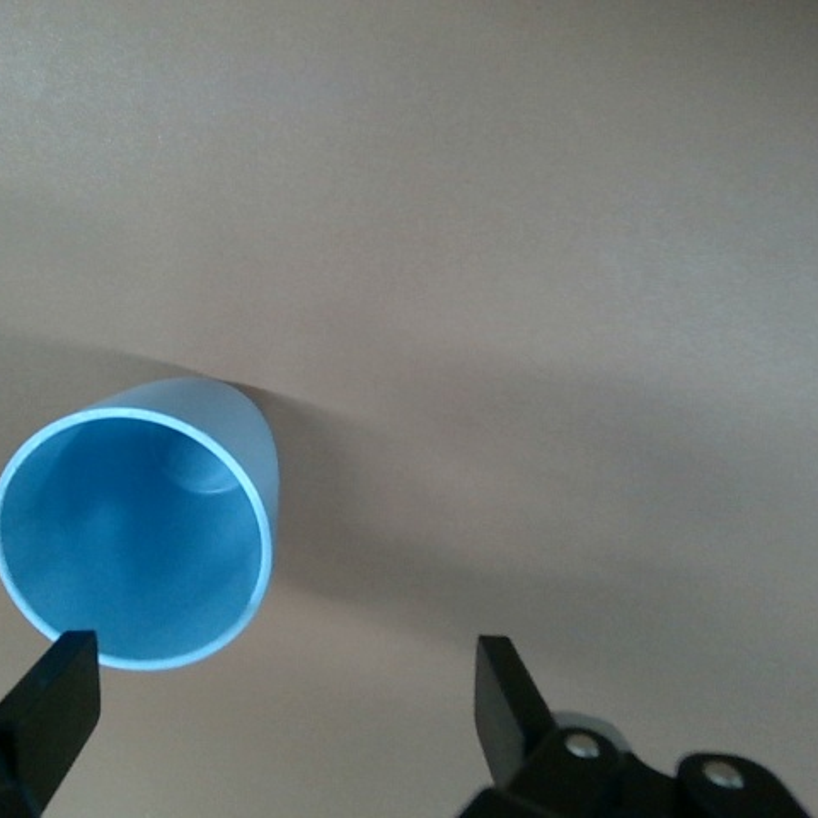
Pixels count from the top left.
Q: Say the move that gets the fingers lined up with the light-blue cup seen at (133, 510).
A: 6.7 cm left and 1.1 cm up
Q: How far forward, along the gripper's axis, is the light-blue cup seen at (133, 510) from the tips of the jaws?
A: 9.4 cm
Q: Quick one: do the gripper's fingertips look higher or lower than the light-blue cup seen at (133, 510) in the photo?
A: lower
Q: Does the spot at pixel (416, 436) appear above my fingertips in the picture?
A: yes
